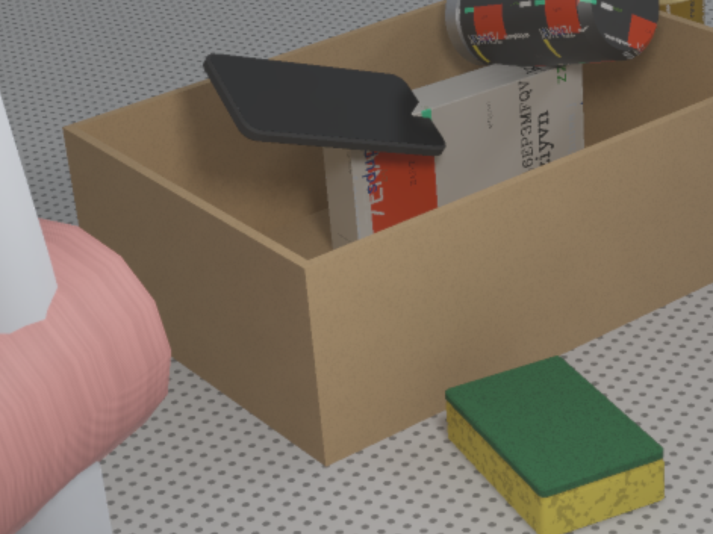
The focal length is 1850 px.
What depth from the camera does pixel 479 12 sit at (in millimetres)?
1195

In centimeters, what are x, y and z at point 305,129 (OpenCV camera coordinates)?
(-3.0, -8.1, 108.3)

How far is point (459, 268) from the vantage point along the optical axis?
0.997 m

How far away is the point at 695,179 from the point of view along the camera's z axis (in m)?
1.089

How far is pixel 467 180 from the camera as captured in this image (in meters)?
1.197

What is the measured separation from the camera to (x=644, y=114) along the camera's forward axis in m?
1.257

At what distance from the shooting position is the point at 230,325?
40.34 inches

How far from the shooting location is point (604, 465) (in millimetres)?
912

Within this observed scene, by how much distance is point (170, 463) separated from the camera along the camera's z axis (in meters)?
1.003

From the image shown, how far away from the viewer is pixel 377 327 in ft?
3.202
